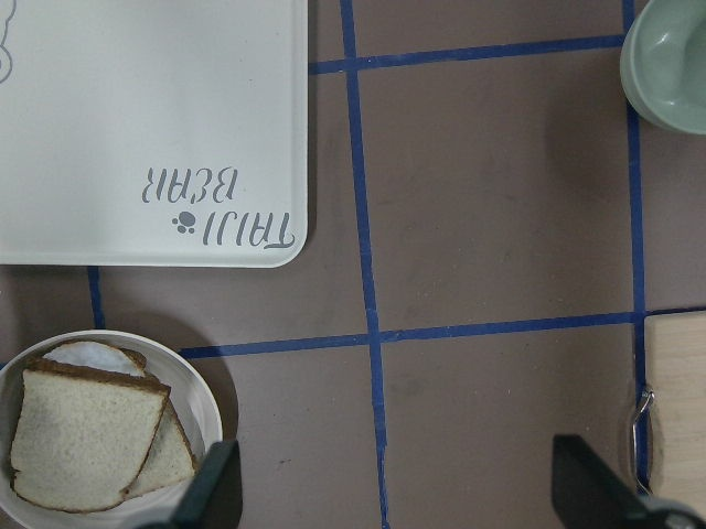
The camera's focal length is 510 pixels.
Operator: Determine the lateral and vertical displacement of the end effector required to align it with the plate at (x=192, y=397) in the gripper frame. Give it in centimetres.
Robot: The gripper should go 16.2 cm to the left and 9.8 cm down.
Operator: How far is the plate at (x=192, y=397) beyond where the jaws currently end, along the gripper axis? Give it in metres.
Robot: Something like 0.301 m.
